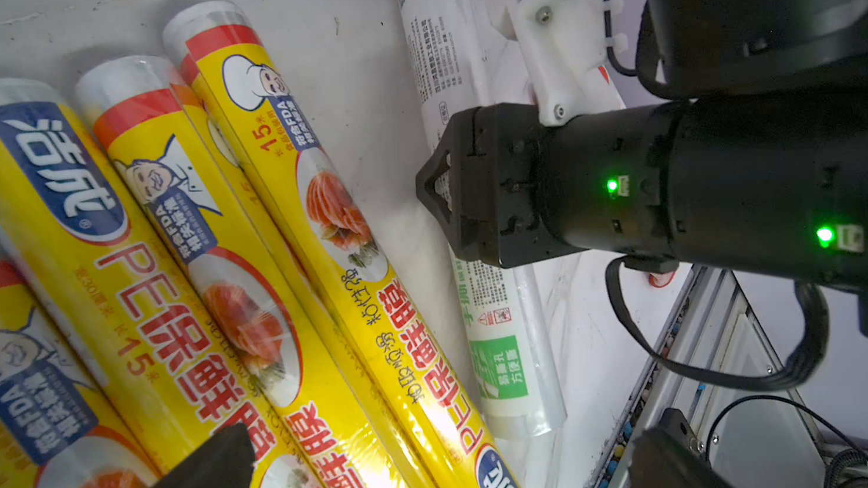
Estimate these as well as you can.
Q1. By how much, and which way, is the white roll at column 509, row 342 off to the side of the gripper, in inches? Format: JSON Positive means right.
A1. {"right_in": 1.4}

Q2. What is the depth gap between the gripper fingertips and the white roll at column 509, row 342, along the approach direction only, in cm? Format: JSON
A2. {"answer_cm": 11.6}

